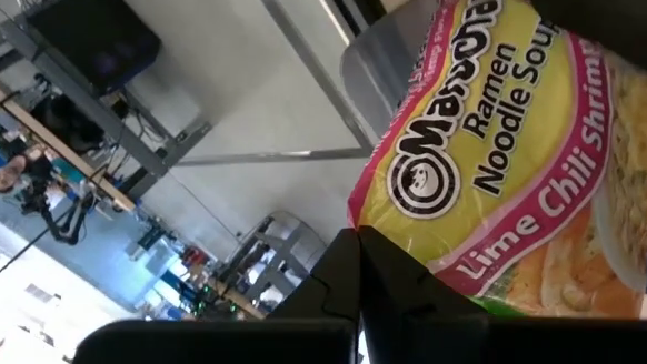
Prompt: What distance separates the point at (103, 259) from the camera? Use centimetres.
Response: Around 341.7 cm.

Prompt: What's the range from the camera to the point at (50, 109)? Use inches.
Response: Maybe 79.3 in.

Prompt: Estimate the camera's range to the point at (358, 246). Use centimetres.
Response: About 9.1 cm from the camera.

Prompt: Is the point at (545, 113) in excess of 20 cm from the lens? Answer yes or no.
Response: no

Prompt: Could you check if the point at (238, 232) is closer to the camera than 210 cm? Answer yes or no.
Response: no

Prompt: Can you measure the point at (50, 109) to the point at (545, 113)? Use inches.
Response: Just about 99.4 in.

